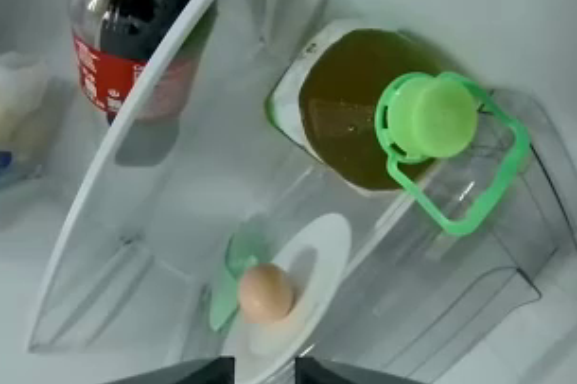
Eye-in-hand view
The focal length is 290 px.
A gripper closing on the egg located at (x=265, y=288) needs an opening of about 0.039 metres.
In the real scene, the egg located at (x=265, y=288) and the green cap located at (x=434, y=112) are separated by 0.146 metres, point to point.
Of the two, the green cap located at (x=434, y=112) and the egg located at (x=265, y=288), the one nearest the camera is the green cap.
